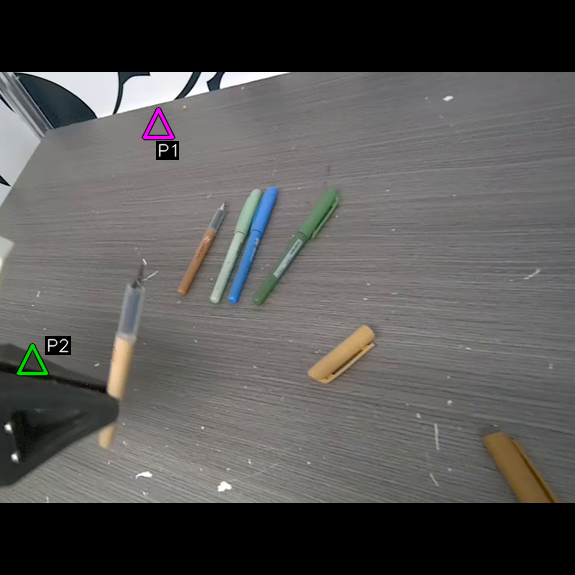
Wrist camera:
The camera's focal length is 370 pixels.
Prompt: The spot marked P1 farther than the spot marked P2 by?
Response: About 40.9 centimeters

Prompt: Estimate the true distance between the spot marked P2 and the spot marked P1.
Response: About 51.2 centimeters

